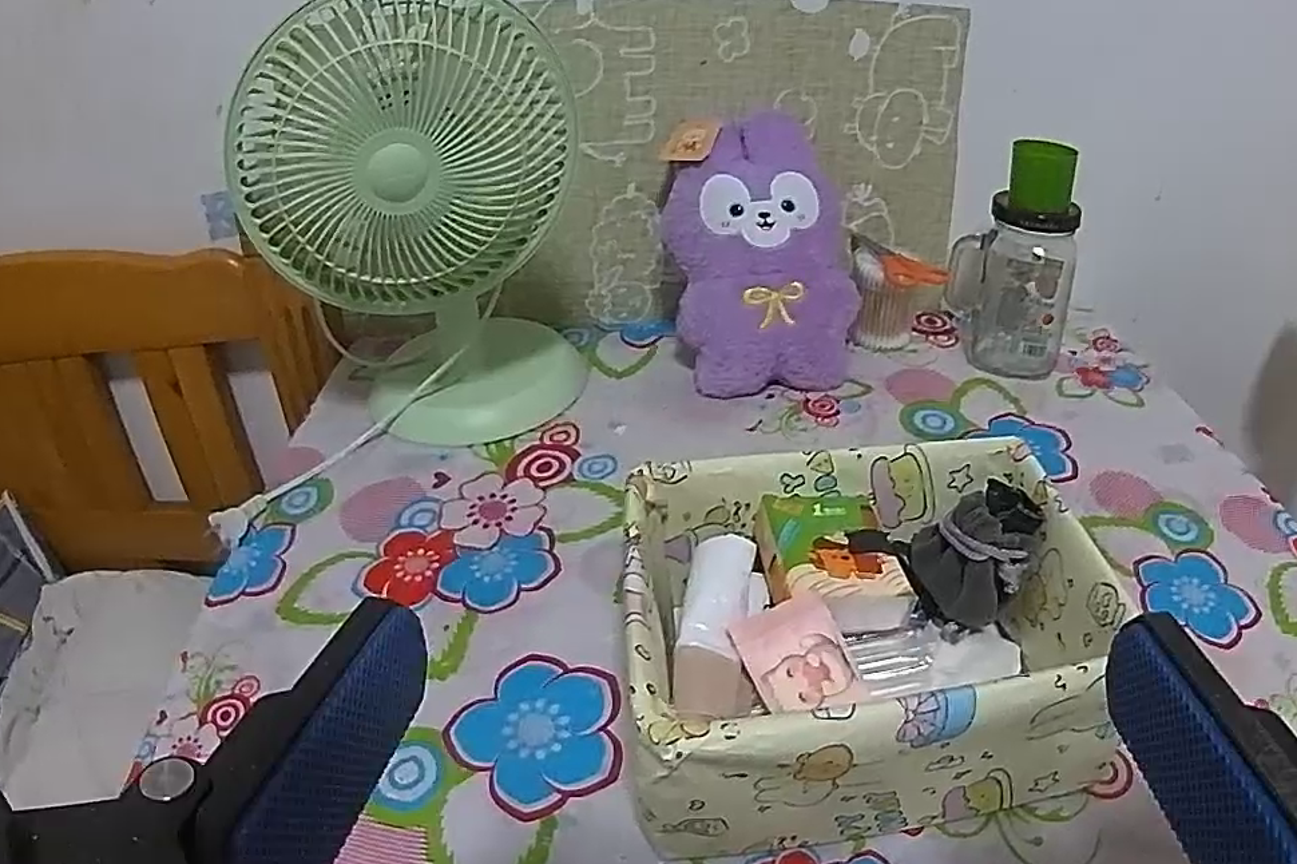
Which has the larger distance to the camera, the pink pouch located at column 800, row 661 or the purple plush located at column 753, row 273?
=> My answer is the purple plush.
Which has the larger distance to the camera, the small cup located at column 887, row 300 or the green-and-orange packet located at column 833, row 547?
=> My answer is the small cup.
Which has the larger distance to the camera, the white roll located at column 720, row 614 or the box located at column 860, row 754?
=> My answer is the white roll.
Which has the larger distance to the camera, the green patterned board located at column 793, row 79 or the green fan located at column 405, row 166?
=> My answer is the green patterned board.
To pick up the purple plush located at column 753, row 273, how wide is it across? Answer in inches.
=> My estimate is 5.2 in.
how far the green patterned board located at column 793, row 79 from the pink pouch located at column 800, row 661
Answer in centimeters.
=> Looks like 49.3 cm.
